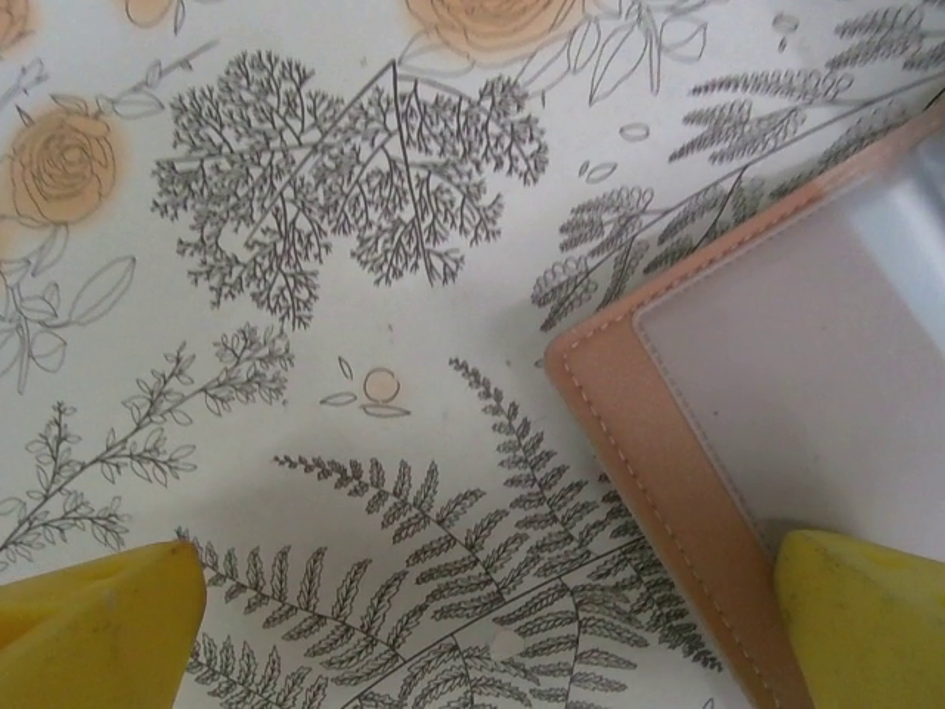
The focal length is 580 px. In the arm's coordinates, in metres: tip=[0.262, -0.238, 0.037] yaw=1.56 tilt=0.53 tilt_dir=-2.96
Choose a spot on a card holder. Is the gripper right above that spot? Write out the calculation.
Card holder: pixel (756, 398)
Where the gripper would land: (499, 532)
Error right in the image: about 0.048 m
Error up in the image: about 0.027 m
Image right, in the arm's axes = (cos(yaw), sin(yaw)) = (cos(1.56), sin(1.56)) = (0.011, 1.000)
Image up, in the arm's axes = (-sin(yaw), cos(yaw)) = (-1.000, 0.011)
Move = error right * image right + error up * image up = 0.048 * (0.011, 1.000) + 0.027 * (-1.000, 0.011) = (-0.026, 0.048) m
Target = tip + move = (0.262, -0.238) + (-0.026, 0.048) = (0.236, -0.190) m
Distance to move = sqrt((-0.026)^2 + 0.048^2) = 0.055 m
Lined up (within 0.02 m)? 0.055 >= 0.02, so no
